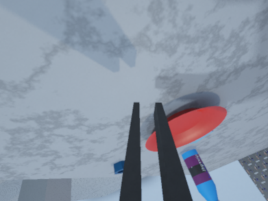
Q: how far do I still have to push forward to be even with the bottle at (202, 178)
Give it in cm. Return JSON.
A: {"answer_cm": 5.2}
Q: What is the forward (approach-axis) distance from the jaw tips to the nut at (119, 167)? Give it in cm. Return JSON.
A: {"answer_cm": 4.3}
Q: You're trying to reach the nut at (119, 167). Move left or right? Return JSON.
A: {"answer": "left"}
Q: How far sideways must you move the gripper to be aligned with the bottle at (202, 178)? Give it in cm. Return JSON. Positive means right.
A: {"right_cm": 16.7}
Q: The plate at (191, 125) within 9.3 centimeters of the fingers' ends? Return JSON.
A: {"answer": false}
